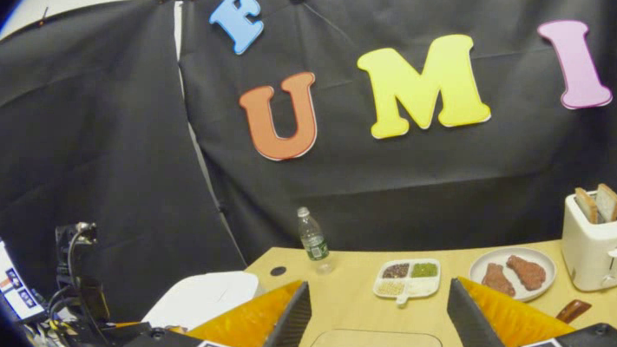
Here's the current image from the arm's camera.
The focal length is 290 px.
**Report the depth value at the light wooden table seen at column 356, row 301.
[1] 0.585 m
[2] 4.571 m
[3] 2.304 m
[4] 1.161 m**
[1]

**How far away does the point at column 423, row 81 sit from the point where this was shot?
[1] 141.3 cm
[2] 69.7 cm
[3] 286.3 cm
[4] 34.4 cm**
[2]

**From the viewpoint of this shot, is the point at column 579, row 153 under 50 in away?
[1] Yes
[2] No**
[1]

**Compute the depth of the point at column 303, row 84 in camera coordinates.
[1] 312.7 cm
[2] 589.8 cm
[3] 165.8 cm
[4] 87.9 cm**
[4]

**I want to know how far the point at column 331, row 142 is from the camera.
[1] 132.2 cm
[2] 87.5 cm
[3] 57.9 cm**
[2]

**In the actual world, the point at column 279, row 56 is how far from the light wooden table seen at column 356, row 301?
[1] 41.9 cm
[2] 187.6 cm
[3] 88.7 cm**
[3]

